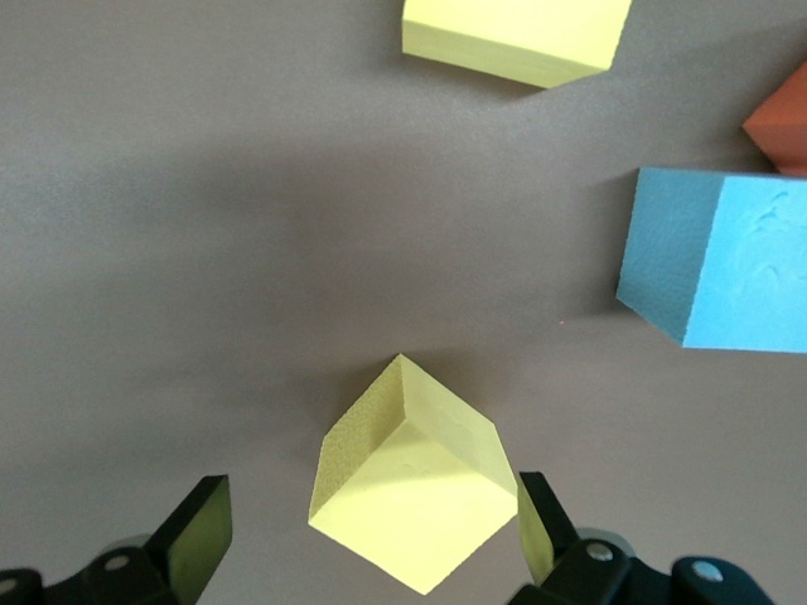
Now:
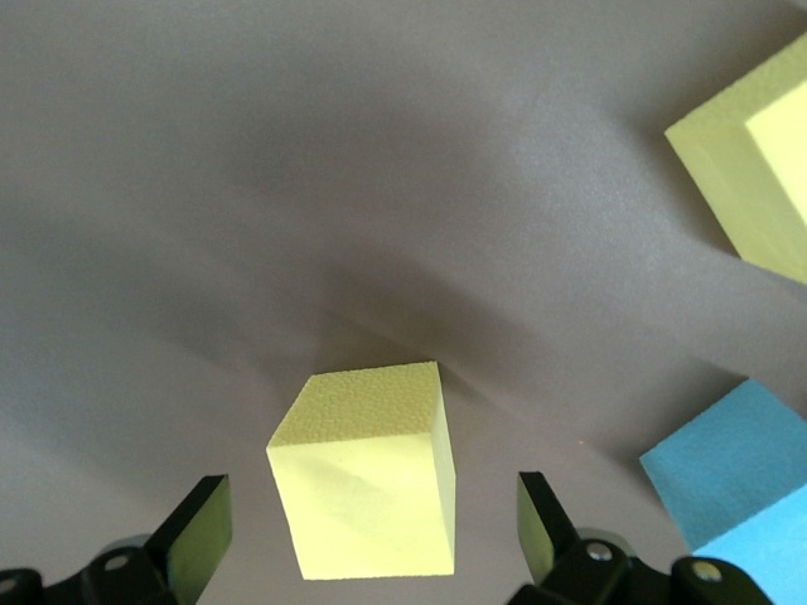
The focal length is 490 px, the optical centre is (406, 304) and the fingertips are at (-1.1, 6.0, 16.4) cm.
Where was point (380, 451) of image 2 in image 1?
[386, 460]
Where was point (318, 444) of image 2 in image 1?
[339, 490]
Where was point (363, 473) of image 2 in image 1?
[390, 484]
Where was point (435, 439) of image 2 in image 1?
[430, 415]
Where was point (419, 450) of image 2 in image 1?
[410, 436]
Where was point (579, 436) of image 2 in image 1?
[557, 319]
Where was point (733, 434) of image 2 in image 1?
[655, 223]
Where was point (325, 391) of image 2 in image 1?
[335, 442]
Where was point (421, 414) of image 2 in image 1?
[399, 407]
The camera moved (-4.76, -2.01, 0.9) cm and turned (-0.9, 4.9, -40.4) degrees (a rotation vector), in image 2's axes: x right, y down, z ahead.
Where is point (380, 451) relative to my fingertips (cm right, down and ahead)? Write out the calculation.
Same point in image 1: (386, 460)
Lens distortion: small
With the camera's turn undone = (386, 460) rotated by (0.9, -4.9, 40.4) degrees = (252, 390)
Shift in x = 252 - 380 = -128 px
Pixels from centre = 252 - 406 = -154 px
Depth = (focal length * move right - pixels from centre * move ahead) / shift = (490 * (-4.76) - (-154) * 0.9) / (-128) = (-2332.4 - (-138.6)) / (-128) = -2193.8 / (-128) = 17.1 cm
Right of the camera = (x - centre x) * depth / focal length = (380 - 406) * 17.1 / 490 = -0.9 cm
Down from the camera = (y - centre y) * depth / focal length = (451 - 304) * 17.1 / 490 = 5.1 cm
From the fingertips = (right, down, depth) - fingertips = (-0.9, 5.1, 17.1) - (-1.1, 6.0, 16.4) = (0.2, -0.9, 0.7) cm
Between the fingers? maybe
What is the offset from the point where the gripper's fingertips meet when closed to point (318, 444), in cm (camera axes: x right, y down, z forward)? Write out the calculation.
Same point in image 1: (339, 490)
Lens distortion: small
With the camera's turn undone = (339, 490) rotated by (0.9, -4.9, 40.4) degrees = (194, 383)
Shift in x = 194 - 318 = -124 px
Pixels from centre = 194 - 406 = -212 px
Depth = (focal length * move right - pixels from centre * move ahead) / shift = (490 * (-4.76) - (-212) * 0.9) / (-124) = (-2332.4 - (-190.8)) / (-124) = -2141.6 / (-124) = 17.3 cm
Right of the camera = (x - centre x) * depth / focal length = (318 - 406) * 17.3 / 490 = -3.1 cm
Down from the camera = (y - centre y) * depth / focal length = (444 - 304) * 17.3 / 490 = 4.9 cm
From the fingertips = (right, down, depth) - fingertips = (-3.1, 4.9, 17.3) - (-1.1, 6.0, 16.4) = (-2.0, -1.1, 0.9) cm
Between the fingers? maybe
